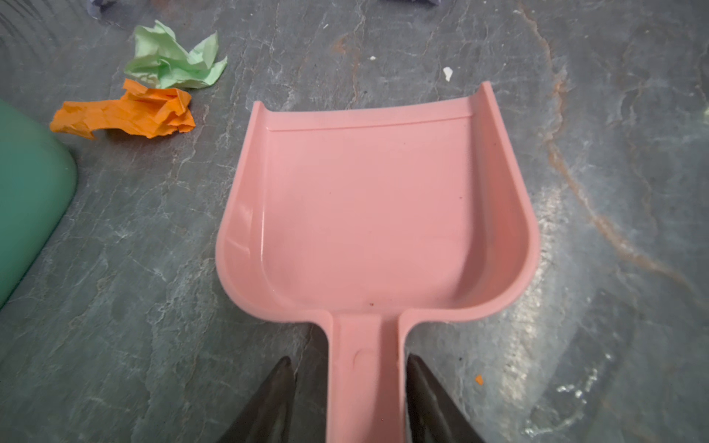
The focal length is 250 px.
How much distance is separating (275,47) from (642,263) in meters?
0.260

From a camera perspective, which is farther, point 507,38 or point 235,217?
point 507,38

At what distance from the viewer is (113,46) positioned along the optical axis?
0.226 m

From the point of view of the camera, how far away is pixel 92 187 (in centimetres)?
17.5

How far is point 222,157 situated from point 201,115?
44 mm

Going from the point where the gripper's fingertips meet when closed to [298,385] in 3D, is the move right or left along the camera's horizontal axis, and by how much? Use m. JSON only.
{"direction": "left", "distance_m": 0.024}

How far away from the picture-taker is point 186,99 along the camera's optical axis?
6.98 inches

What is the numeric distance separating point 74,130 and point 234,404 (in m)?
0.187

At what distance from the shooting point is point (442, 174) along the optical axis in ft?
0.456

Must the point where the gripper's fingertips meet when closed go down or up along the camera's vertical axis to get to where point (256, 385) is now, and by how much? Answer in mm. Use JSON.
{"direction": "down", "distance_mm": 22}

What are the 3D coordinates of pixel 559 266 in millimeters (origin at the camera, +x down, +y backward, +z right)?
(19, -120, 101)

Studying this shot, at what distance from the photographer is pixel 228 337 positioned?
0.129m

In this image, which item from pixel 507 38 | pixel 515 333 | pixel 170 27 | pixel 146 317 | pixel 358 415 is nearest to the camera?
pixel 358 415

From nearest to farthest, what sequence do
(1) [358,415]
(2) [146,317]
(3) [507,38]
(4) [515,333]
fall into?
(1) [358,415], (4) [515,333], (2) [146,317], (3) [507,38]

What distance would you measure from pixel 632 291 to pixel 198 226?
228 mm

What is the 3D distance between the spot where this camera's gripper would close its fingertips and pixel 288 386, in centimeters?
2.3

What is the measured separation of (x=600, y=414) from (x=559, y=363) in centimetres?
2.0

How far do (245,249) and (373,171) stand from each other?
3.17 inches

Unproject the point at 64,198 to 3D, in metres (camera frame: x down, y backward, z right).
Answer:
(-0.017, -0.167, -0.194)

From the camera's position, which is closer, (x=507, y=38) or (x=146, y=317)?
(x=146, y=317)

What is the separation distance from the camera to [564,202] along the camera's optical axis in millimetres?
129

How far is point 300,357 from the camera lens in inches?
4.78

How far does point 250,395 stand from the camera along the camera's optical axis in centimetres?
11.9

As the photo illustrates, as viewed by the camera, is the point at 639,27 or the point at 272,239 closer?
the point at 272,239

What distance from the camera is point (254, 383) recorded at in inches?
4.75

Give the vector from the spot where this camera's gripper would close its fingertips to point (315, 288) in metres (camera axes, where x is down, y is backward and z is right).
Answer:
(-0.021, -0.032, -0.018)

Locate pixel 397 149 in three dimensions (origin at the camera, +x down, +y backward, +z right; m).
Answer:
(-0.042, -0.148, 0.027)
